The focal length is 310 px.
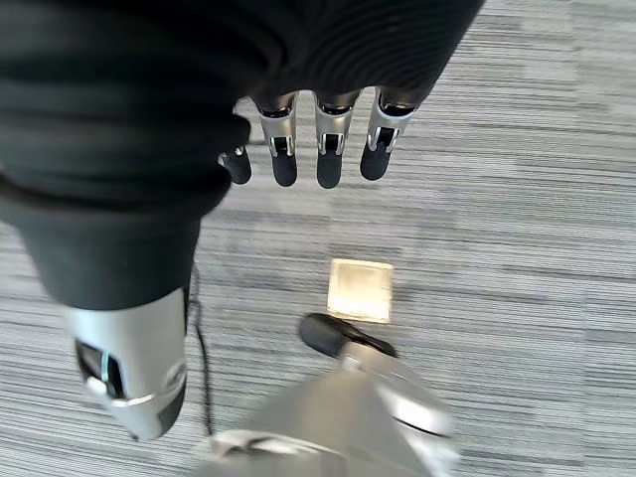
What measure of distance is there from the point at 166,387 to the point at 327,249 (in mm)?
564

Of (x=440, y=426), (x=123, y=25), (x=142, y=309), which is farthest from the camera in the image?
(x=440, y=426)

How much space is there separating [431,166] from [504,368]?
0.413m

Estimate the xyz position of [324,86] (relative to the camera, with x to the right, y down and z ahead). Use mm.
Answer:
(5, -42, 79)

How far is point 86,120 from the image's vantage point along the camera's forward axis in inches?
1.81

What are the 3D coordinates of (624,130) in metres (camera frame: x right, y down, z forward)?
(0.664, -0.255, 0.637)

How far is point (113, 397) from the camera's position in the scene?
75mm

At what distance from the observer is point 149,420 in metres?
0.081

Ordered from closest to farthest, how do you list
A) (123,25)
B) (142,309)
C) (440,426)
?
(123,25) < (142,309) < (440,426)

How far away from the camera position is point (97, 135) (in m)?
0.047

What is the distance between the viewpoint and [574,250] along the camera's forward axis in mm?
609

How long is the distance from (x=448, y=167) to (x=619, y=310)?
423 millimetres

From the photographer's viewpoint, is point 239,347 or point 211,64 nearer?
point 211,64

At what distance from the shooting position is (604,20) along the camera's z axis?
691mm

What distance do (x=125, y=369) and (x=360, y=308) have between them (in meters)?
0.563

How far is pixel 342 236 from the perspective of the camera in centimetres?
63.7

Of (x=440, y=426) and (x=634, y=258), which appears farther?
(x=634, y=258)

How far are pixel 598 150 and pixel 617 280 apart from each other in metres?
0.264

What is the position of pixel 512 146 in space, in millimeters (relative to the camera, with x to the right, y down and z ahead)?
(426, -219, 641)

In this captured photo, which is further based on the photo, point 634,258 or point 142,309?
point 634,258

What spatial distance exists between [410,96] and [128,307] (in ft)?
0.331

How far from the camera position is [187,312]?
0.264 feet

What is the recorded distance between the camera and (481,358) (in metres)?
0.593
